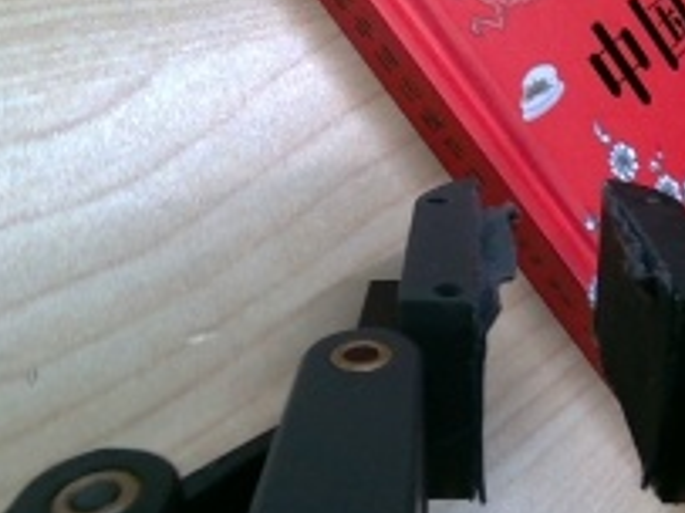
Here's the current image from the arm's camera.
### how far is it point (504,11) to point (143,342)
(1) 0.072 metres
(2) 0.108 metres
(3) 0.163 metres
(1) 0.072 metres

### depth from camera for point (143,342)
(1) 0.049 metres
(2) 0.070 metres
(3) 0.101 metres
(4) 0.144 metres
(3) 0.101 metres

### Distance from camera: which is greater, point (504,11) or point (652,403)?
(1) point (504,11)
(2) point (652,403)
(1) point (504,11)

### Compare point (312,153) with point (5,484): which one is closer to the camera?
(1) point (5,484)
(2) point (312,153)
(1) point (5,484)

### What's the distance from my viewpoint to point (463,11)?
(1) 0.106 metres
(2) 0.025 metres
(3) 0.051 metres
(1) 0.106 metres

### How far is point (463,11) from point (5,484)?
(1) 0.085 metres
(2) 0.041 metres
(1) 0.085 metres

### What's the camera's distance to point (210,129)?
(1) 0.110 metres
(2) 0.057 metres
(1) 0.110 metres

